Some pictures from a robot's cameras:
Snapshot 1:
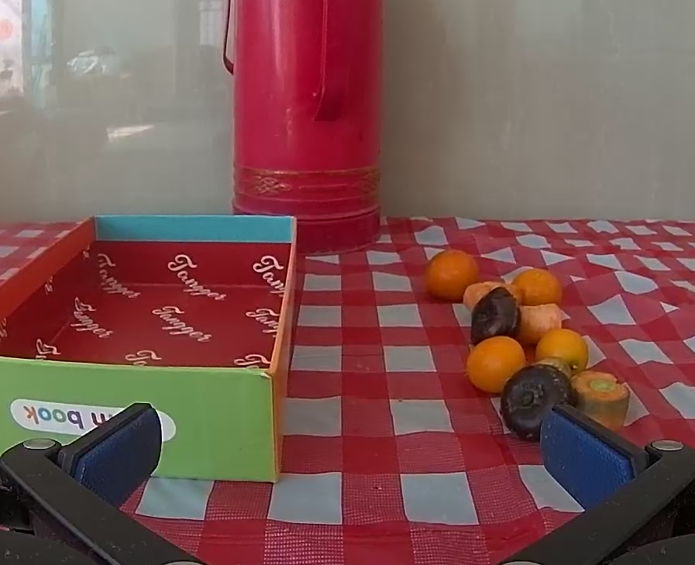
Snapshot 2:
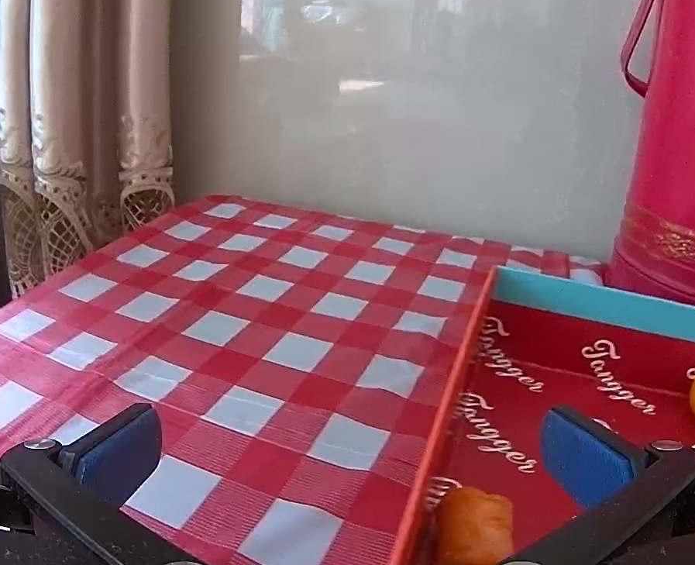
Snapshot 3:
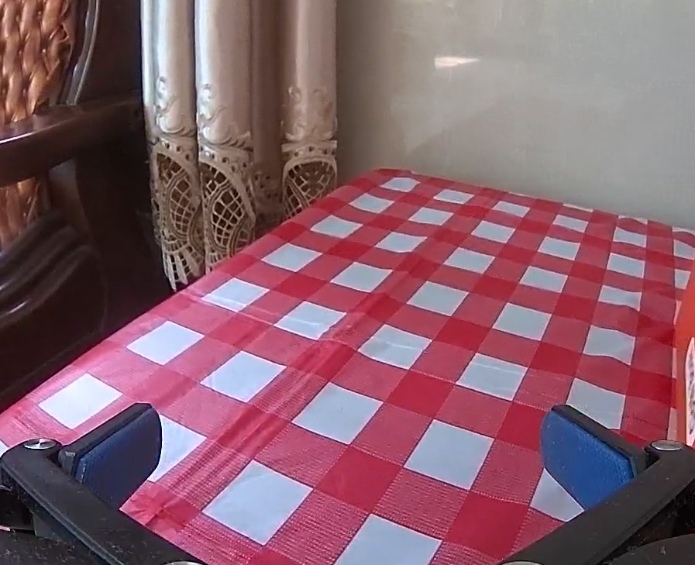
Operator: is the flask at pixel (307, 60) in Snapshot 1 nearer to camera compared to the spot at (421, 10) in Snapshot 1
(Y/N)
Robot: Y
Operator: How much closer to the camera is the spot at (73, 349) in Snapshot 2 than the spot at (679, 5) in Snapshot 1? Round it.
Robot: 29 cm
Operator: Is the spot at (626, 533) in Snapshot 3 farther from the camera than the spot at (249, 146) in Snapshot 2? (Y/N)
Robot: N
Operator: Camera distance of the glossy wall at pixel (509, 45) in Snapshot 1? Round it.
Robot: ~62 cm
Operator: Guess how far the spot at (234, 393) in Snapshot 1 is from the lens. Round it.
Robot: ~22 cm
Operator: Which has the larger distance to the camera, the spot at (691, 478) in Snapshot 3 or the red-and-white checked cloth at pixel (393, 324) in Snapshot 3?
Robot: the red-and-white checked cloth at pixel (393, 324) in Snapshot 3
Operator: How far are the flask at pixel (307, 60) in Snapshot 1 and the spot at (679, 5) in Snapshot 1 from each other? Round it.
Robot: ~51 cm
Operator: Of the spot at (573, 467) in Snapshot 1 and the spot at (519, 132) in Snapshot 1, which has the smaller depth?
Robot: the spot at (573, 467) in Snapshot 1
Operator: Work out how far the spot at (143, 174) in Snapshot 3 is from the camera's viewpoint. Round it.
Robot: ~67 cm
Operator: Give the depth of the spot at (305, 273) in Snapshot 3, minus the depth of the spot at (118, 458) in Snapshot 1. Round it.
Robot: 28 cm
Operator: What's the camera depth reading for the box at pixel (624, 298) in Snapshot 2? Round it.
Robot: ~30 cm
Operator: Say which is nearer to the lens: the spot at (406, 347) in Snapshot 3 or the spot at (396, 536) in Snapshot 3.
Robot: the spot at (396, 536) in Snapshot 3
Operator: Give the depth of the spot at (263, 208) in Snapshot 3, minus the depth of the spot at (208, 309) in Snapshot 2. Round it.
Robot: 25 cm
